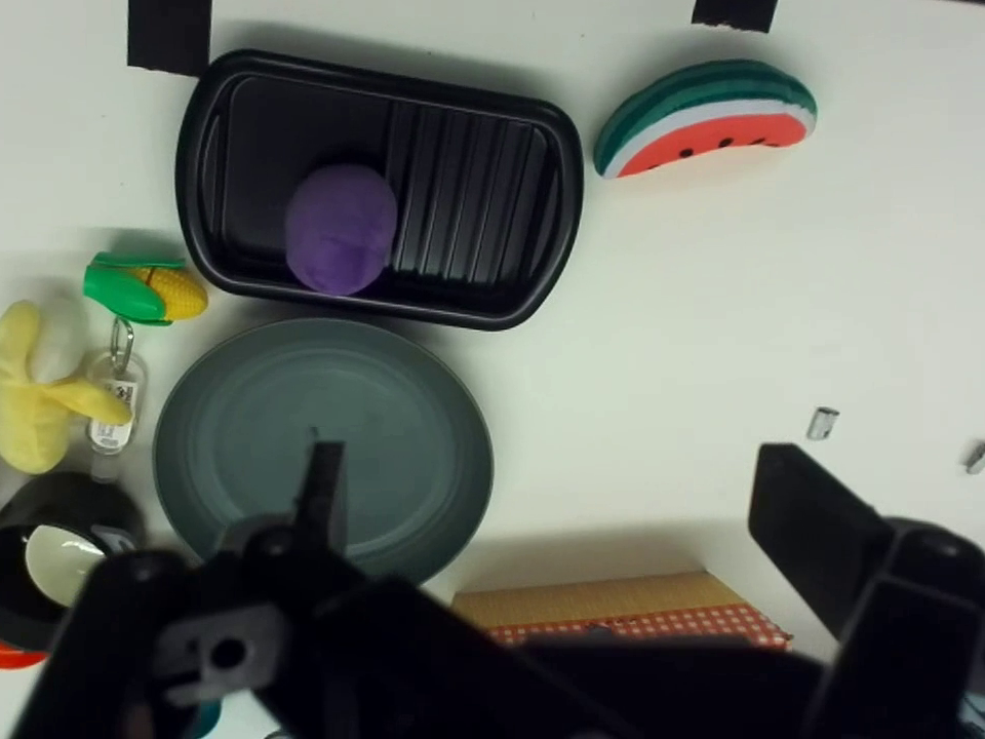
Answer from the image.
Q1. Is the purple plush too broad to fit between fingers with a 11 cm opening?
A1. no

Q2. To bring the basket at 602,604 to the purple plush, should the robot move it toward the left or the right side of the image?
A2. left

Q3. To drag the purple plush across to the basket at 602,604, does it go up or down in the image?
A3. down

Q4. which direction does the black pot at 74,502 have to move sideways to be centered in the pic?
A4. right

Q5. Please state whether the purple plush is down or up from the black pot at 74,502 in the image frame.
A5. up

